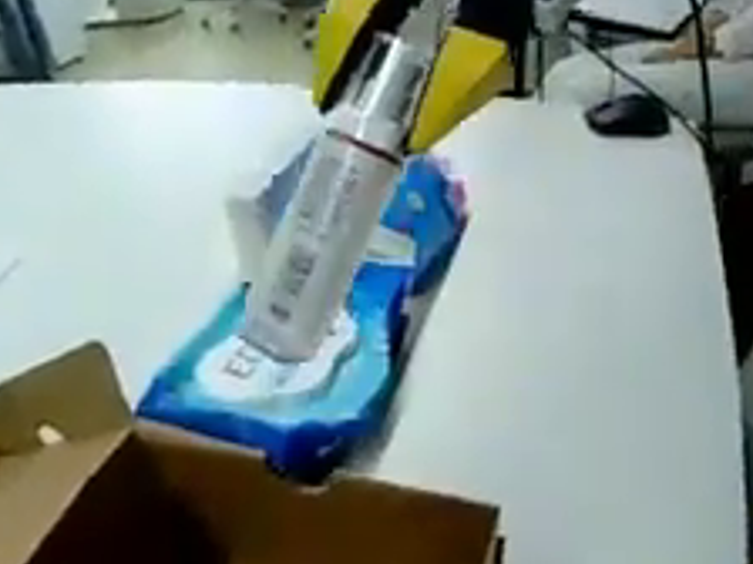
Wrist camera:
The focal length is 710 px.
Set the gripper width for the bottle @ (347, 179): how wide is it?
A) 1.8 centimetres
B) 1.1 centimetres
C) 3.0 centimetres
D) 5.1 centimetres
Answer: C
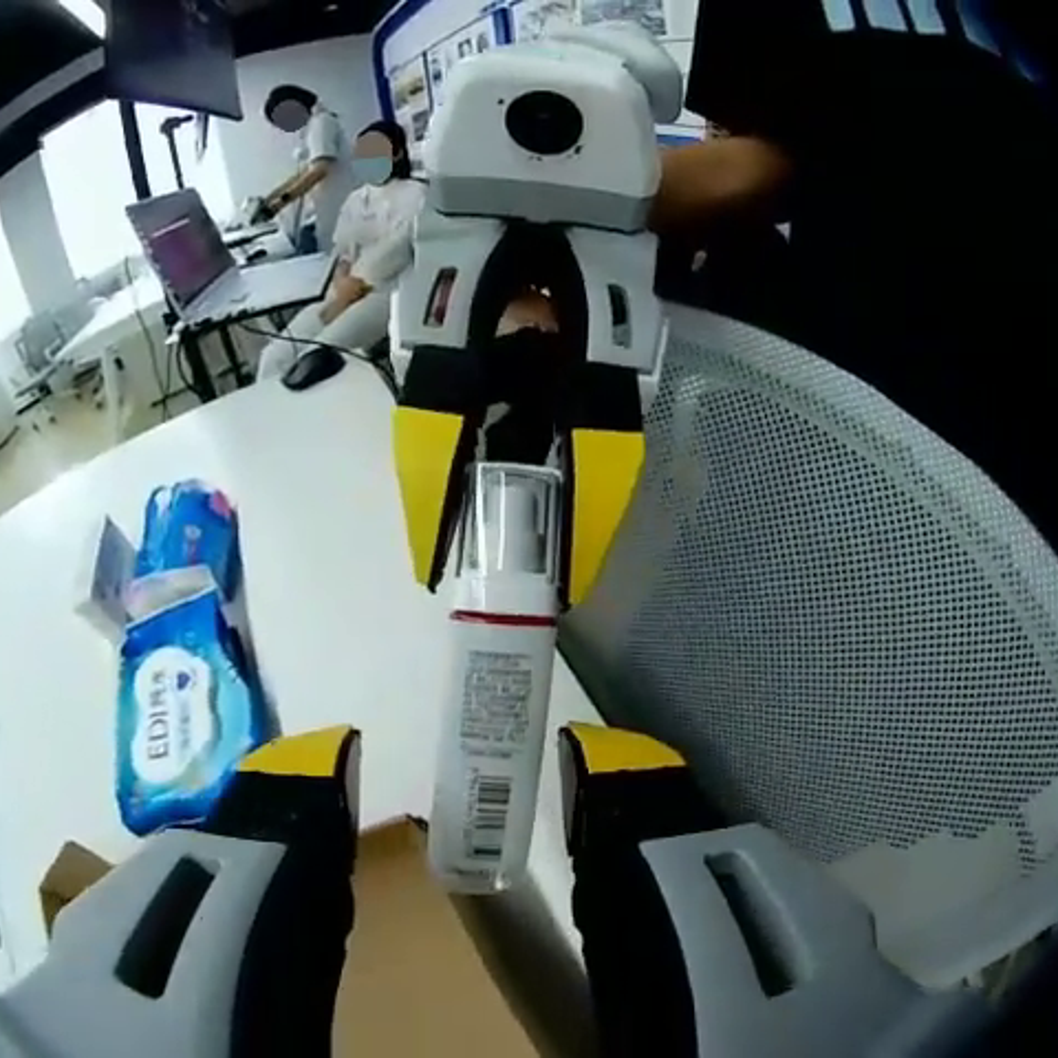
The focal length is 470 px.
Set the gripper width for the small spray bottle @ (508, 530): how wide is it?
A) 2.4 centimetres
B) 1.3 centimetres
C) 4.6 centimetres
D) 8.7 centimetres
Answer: A
